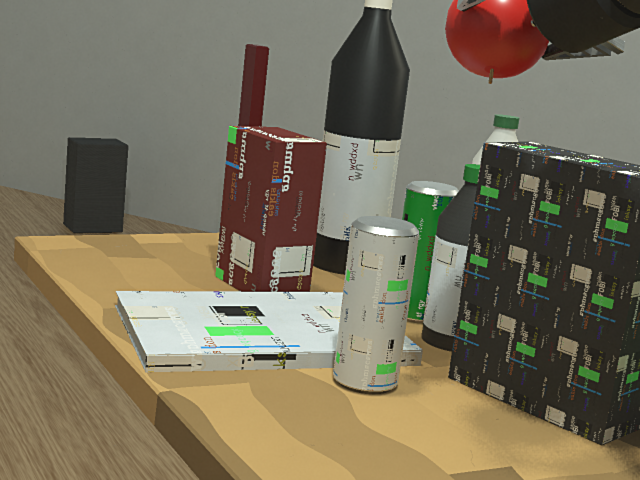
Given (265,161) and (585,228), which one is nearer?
(585,228)

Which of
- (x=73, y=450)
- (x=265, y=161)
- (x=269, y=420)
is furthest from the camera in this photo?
(x=73, y=450)

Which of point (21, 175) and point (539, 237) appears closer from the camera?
point (539, 237)

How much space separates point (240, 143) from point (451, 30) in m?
0.38

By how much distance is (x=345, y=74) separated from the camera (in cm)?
107.2

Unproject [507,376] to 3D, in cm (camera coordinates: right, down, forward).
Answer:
(14.9, 10.9, 78.7)

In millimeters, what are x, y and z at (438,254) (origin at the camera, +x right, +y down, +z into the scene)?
(108, 13, 896)

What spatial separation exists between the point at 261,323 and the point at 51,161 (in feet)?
13.33

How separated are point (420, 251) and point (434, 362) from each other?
12.8cm

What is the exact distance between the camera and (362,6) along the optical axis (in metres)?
3.94

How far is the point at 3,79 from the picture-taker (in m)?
4.75

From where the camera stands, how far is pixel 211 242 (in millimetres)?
1189

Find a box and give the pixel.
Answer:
(270, 209)

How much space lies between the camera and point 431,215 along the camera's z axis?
941mm

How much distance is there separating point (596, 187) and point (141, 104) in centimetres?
391.3

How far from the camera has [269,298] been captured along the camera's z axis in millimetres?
946

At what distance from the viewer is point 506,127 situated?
1176 mm

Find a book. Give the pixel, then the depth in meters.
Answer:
(236, 330), 0.845 meters

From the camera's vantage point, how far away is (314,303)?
946 mm
